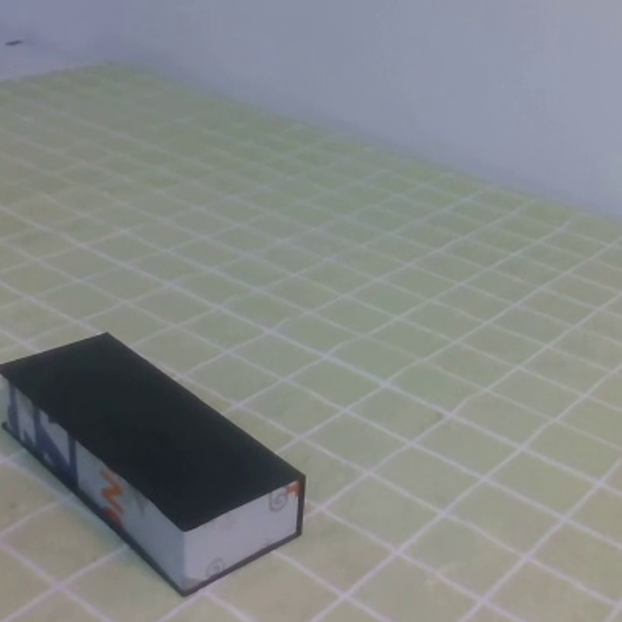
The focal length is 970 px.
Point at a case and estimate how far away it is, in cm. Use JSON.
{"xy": [150, 451], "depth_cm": 45.2}
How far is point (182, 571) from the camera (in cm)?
42.0
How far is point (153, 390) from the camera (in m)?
0.499
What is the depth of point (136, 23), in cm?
107.3
